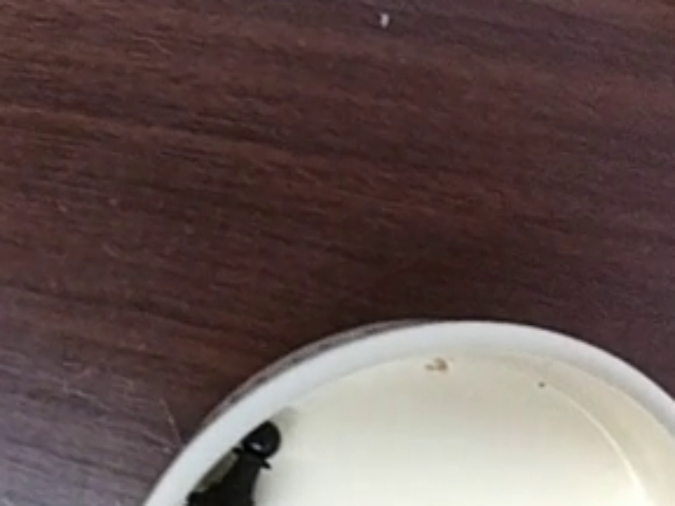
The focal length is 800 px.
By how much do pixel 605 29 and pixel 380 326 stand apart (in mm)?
89

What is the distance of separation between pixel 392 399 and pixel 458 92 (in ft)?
0.226

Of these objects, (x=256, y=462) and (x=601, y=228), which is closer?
(x=256, y=462)

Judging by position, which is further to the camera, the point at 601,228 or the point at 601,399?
the point at 601,228

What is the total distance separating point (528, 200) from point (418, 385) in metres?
0.049

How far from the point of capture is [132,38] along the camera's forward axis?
16.8 centimetres

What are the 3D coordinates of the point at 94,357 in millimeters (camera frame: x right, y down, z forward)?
(-52, 22, 165)

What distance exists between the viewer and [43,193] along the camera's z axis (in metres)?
0.165

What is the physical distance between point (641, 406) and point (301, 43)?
103mm

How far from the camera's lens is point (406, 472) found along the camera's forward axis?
0.525 feet

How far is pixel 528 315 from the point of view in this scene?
0.571 ft

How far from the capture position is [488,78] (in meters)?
0.175

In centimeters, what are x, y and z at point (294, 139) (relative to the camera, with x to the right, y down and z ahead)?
(-0.9, -2.5, 17.1)

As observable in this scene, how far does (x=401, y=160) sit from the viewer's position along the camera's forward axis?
0.173 meters

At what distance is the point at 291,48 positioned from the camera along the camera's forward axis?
171 millimetres

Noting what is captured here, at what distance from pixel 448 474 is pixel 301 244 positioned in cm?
5.8

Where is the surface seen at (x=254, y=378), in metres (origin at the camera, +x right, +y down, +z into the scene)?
(-0.018, 0.027, 0.167)

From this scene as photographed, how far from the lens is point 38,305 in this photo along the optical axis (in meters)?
0.164

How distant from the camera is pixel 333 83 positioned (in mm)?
172
